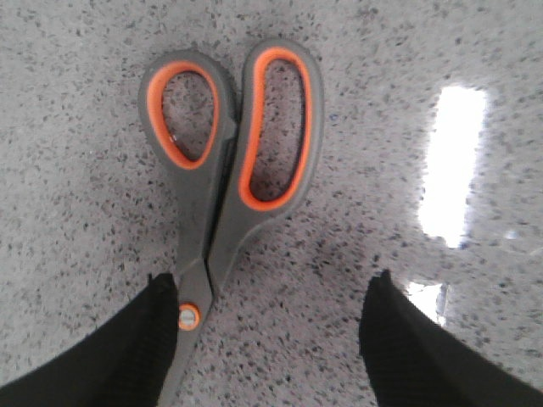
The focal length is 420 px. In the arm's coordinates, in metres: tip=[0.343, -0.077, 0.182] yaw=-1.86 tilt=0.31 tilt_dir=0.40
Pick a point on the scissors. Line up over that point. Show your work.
Scissors: at (221, 211)
Going straight down, the gripper lands at: (298, 246)
Gap right in the image ≈ -0.031 m
Gap up in the image ≈ 0.015 m
Image right, in the arm's axes = (cos(yaw), sin(yaw)) = (cos(-1.86), sin(-1.86)) = (-0.285, -0.958)
Image up, in the arm's axes = (-sin(yaw), cos(yaw)) = (0.958, -0.285)
Move = gap right × image right + gap up × image up = -0.031 × (-0.285, -0.958) + 0.015 × (0.958, -0.285) = (0.023, 0.025) m
Target = tip + move = (0.343, -0.077) + (0.023, 0.025) = (0.366, -0.052) m
Distance to move = √(0.023² + 0.025²) = 0.034 m
Lined up already (within 0.02 m)? 0.034 ≥ 0.02, so no
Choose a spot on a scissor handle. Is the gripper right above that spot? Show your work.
Scissor handle: at (243, 212)
Going straight down, the gripper lands at: (298, 246)
Gap right in the image ≈ -0.022 m
Gap up in the image ≈ 0.015 m
Image right, in the arm's axes = (cos(yaw), sin(yaw)) = (cos(-1.86), sin(-1.86)) = (-0.285, -0.958)
Image up, in the arm's axes = (-sin(yaw), cos(yaw)) = (0.958, -0.285)
Move = gap right × image right + gap up × image up = -0.022 × (-0.285, -0.958) + 0.015 × (0.958, -0.285) = (0.021, 0.017) m
Target = tip + move = (0.343, -0.077) + (0.021, 0.017) = (0.364, -0.060) m
Distance to move = √(0.021² + 0.017²) = 0.027 m
Lined up (within 0.02 m)? 0.027 ≥ 0.02, so no
